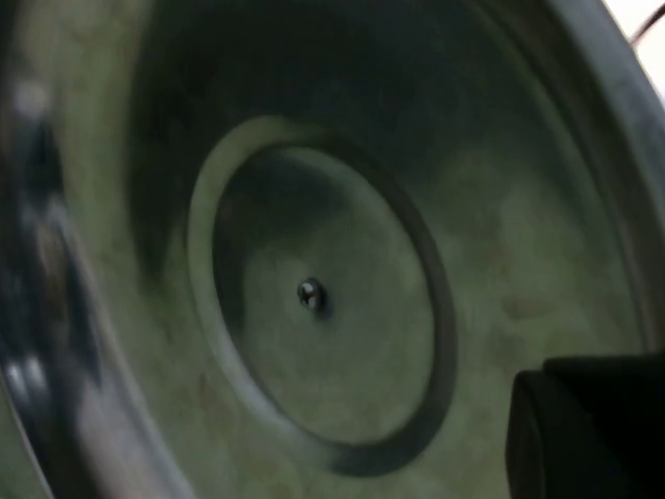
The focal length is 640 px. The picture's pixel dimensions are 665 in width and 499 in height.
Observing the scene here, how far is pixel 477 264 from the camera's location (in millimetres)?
150

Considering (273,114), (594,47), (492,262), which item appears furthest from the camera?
(273,114)

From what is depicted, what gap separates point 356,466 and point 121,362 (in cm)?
9.7

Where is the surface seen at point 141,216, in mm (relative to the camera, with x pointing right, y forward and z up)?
(-65, 219, 11)

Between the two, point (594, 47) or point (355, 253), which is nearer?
point (594, 47)

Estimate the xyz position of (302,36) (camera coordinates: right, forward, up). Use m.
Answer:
(-0.007, 0.157, 0.052)

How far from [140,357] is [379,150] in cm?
12.6

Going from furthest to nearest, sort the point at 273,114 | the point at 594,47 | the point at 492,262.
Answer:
the point at 273,114 > the point at 492,262 > the point at 594,47

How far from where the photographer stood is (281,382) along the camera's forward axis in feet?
0.697

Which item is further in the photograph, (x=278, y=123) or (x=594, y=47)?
(x=278, y=123)

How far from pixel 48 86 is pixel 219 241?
0.228ft

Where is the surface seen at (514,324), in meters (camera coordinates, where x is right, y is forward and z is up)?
(0.041, 0.145, -0.017)

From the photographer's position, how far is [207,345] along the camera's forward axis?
22.7 centimetres

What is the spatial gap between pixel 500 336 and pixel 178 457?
13.4 centimetres

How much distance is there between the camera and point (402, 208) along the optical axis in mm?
167

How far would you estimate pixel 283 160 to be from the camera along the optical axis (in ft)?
0.613

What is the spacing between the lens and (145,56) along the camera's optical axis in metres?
0.183

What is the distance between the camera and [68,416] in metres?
0.226

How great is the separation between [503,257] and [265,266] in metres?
0.088

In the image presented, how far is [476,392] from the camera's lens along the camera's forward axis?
16.2 cm

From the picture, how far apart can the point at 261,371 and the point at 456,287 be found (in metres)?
0.086

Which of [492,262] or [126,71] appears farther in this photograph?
[126,71]

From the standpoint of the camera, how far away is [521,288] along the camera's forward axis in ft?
0.456
